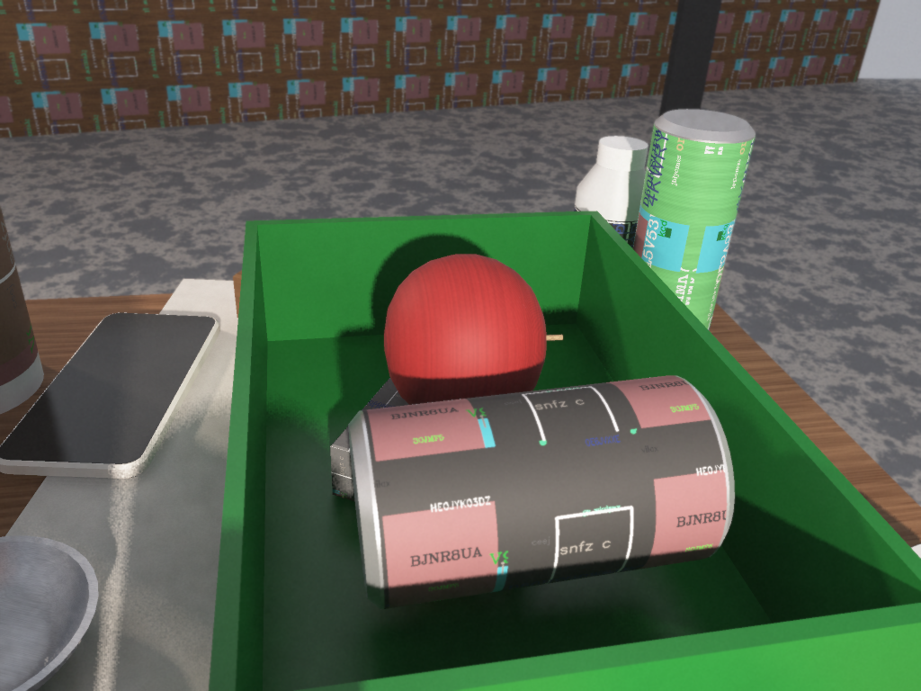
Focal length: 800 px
Query: how about the can near column 692, row 201, is it farther than 90 centimeters from the camera
Yes or no?
Result: no
Query: how about the phone near column 111, row 399, is it farther than 80 centimeters from the camera
Yes or no?
Result: no
Query: how about the surface at column 648, row 111, is it farther than 210 centimeters from the camera
Yes or no?
Result: yes
Query: how about the surface at column 142, row 189, is it farther than 600 centimeters from the camera
Yes or no?
Result: no
Query: how about the surface at column 725, row 428, is it farther than 70 centimeters from the camera
Yes or no?
Result: no
Query: how about the surface at column 364, row 602, is it farther than 70 centimeters from the camera
Yes or no?
Result: no
Query: How far does the surface at column 210, row 440 lie from the point of view of this shot? Tell me briefly.
Result: Its depth is about 38.5 centimeters.
Query: Can you measure the phone near column 111, row 399 to the can near column 692, row 201? Tell me briefly.
Result: I'd say 31.6 centimeters.
